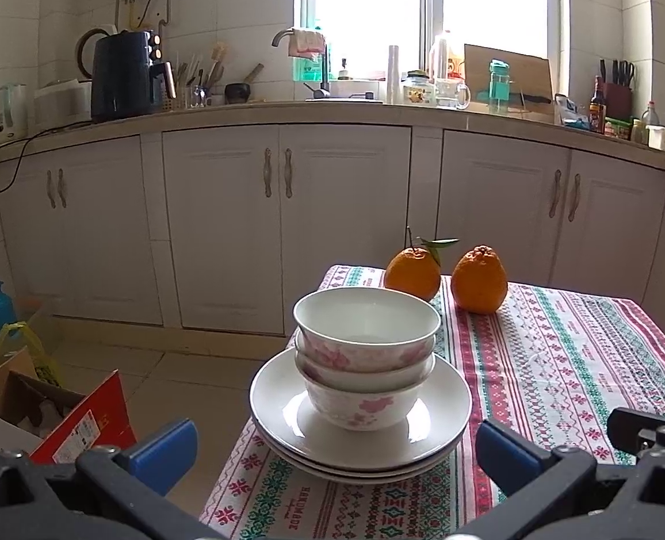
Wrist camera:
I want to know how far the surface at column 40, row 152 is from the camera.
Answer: Its depth is about 125 cm.
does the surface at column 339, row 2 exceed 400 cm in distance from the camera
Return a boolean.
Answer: False
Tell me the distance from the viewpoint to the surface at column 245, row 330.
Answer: Its depth is about 141 cm.
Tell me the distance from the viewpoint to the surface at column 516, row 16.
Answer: Estimated at 143 cm.
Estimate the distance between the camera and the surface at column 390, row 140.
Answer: 113 cm from the camera.
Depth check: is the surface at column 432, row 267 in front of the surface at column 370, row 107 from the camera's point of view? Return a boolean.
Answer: True
